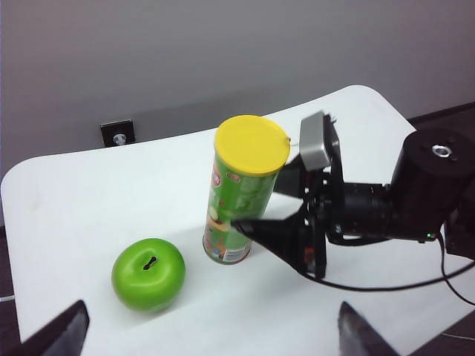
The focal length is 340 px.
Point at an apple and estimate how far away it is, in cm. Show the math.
Pixel: (148, 272)
Edges: (111, 275), (185, 275)
Span in the image = 185 - 111 = 74 px
Physical span: about 7.9 cm
Distance = focal length * physical span / span in the image = 340 * 7.9 / 74 = 36.3 cm
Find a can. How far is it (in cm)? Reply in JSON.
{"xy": [239, 185], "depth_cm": 30.4}
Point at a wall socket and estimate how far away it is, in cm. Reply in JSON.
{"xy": [118, 133], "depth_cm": 100.3}
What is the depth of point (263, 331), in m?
0.409
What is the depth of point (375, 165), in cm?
61.3
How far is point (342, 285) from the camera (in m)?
0.455
